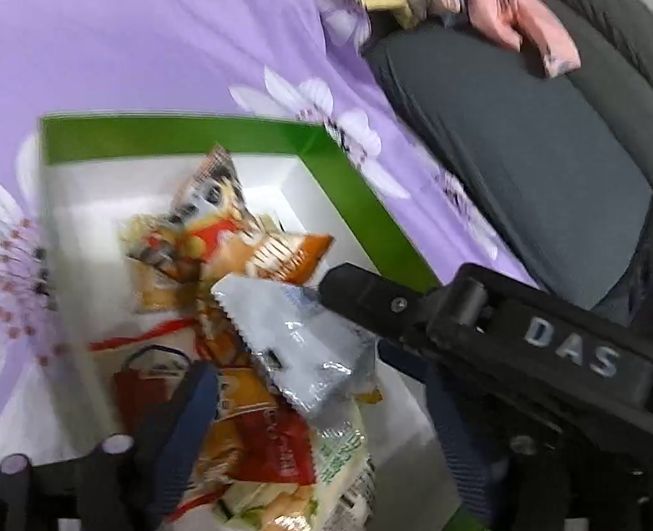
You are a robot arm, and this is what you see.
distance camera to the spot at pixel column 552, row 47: 56.0cm.
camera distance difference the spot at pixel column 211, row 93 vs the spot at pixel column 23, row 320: 20.5cm.
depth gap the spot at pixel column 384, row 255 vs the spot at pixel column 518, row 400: 18.7cm.
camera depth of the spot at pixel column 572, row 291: 62.0cm.
